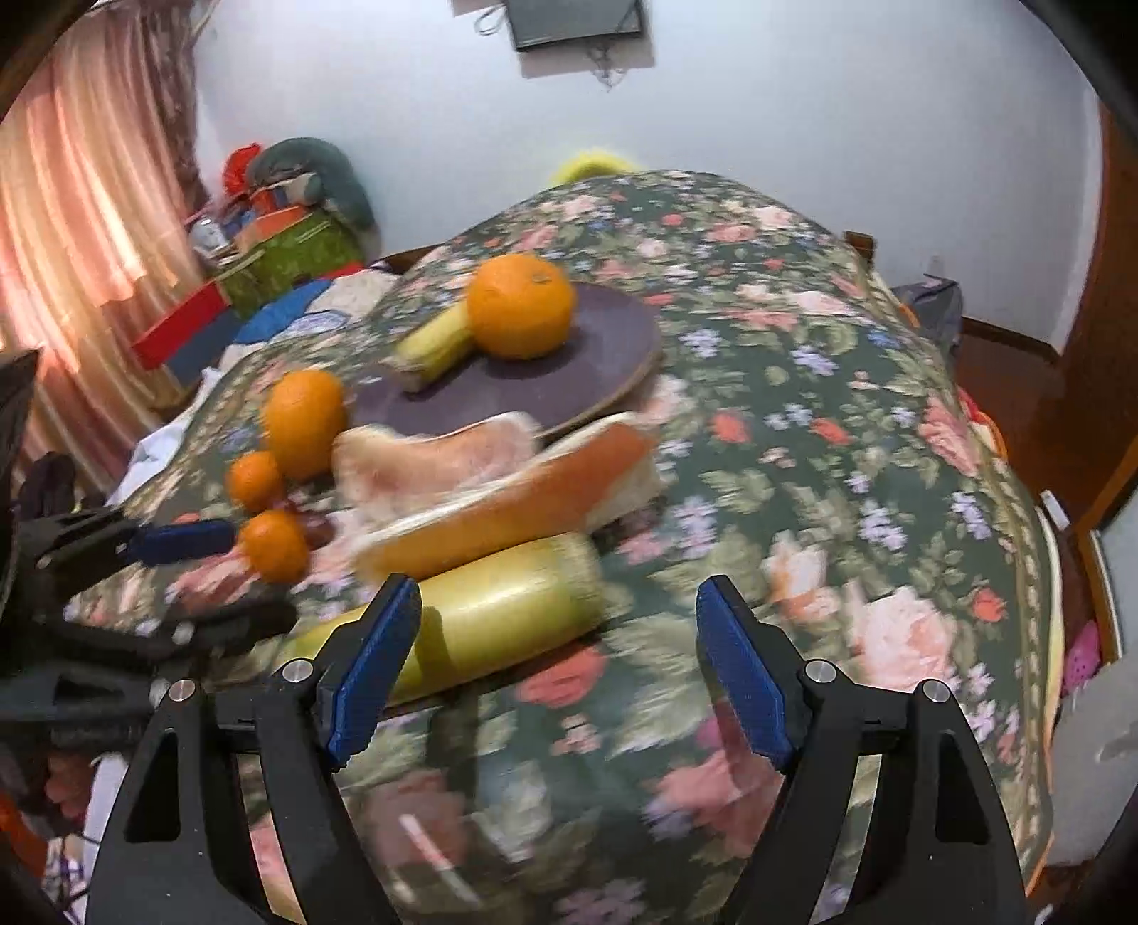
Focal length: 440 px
* **the orange at (x=519, y=300) grasp width:** 0.063 m
* **the fruit at (x=302, y=415) to the dark round plate at (x=610, y=351) straight line:** 0.176 m
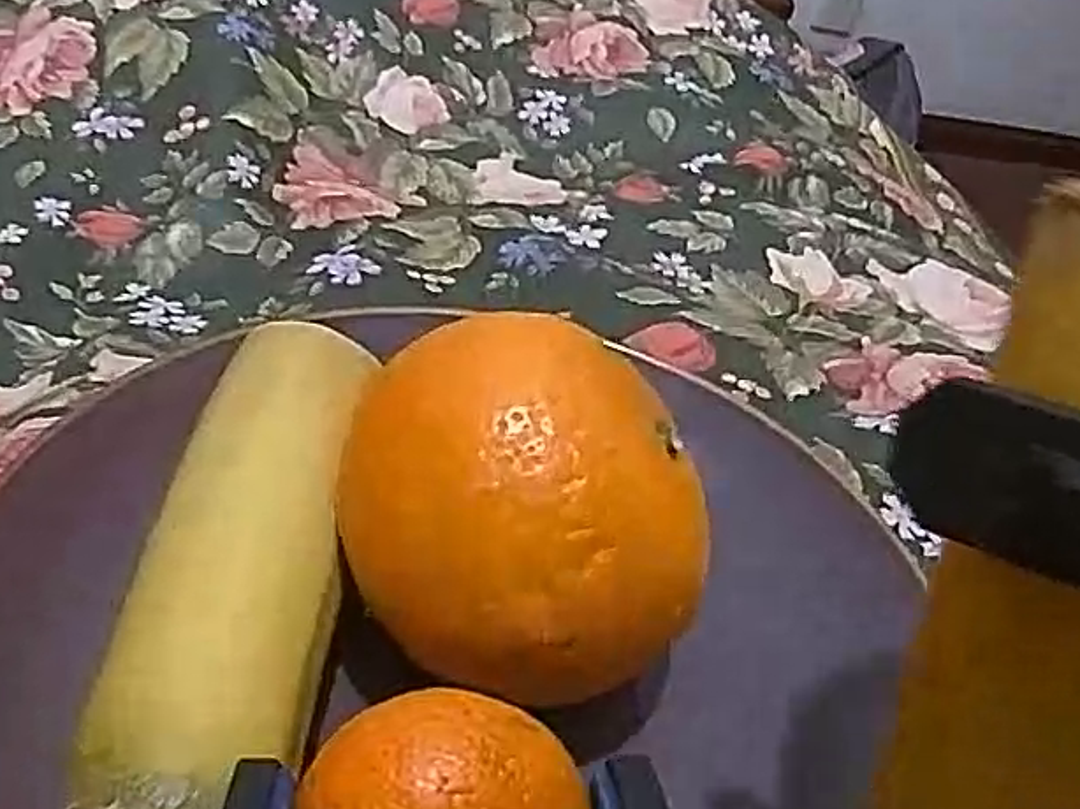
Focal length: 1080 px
* **the large orange at (x=521, y=498) grasp width:** 0.058 m
